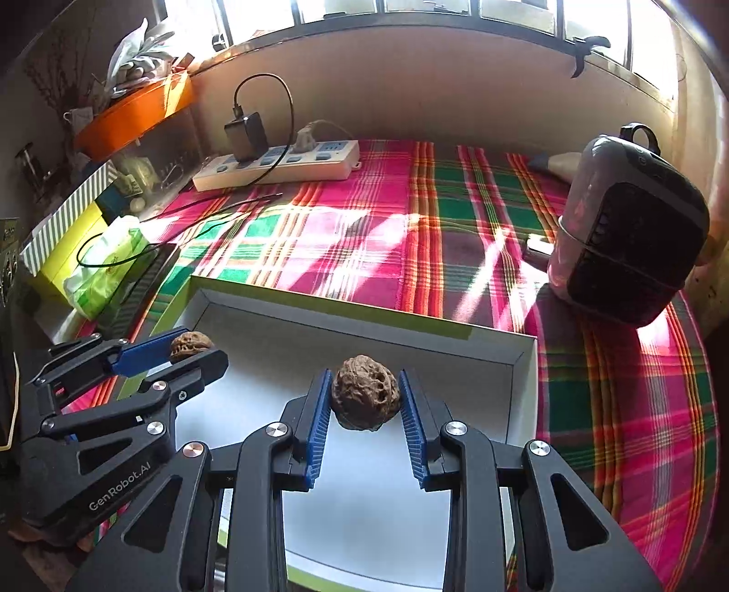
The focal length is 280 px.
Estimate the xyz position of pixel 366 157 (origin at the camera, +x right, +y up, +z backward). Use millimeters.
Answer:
(5, 202, -344)

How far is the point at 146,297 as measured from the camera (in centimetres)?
22.2

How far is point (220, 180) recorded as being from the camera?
340mm

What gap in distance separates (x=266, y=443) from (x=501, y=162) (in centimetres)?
41.0

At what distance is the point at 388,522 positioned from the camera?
0.372 ft

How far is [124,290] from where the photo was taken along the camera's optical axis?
24.2 cm

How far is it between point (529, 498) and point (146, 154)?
592 mm

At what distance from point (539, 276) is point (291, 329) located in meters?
0.197

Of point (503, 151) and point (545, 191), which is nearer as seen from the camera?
point (545, 191)

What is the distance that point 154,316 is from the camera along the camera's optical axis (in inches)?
8.49

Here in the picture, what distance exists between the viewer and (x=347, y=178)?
12.22 inches

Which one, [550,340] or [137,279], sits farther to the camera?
[137,279]

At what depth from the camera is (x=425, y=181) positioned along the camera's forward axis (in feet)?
0.966

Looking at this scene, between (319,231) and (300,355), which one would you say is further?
(319,231)

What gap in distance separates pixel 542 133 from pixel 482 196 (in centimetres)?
22.5

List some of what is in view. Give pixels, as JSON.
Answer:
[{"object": "dark rounded fan-like appliance", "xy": [629, 228]}]

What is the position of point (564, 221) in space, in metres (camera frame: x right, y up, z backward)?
(0.135, 0.056, -0.146)

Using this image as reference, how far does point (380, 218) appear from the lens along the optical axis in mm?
254
